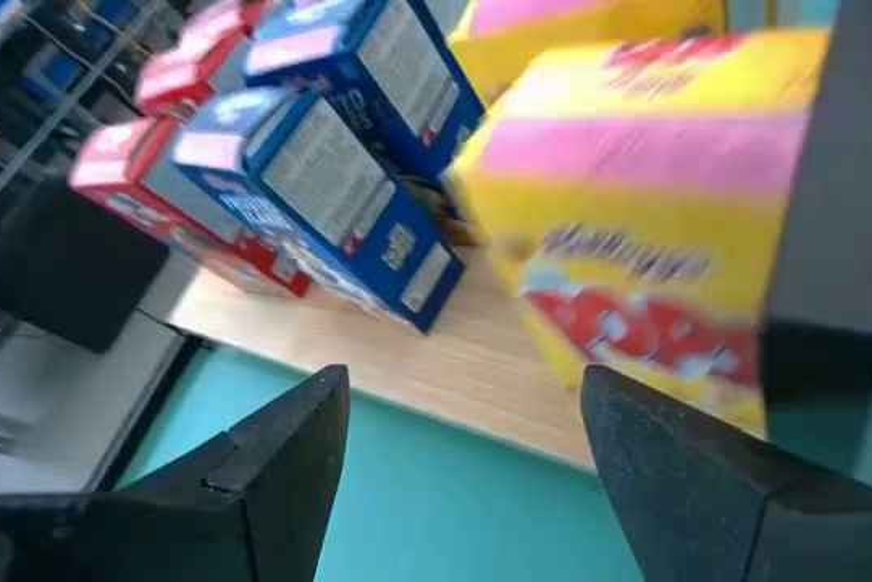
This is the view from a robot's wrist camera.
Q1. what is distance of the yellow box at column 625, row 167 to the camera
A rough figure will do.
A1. roughly 3 inches

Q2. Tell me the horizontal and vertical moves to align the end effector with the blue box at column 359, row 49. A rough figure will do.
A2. 1 inch left, 3 inches up

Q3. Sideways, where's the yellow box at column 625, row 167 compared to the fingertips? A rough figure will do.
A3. 1 inch right

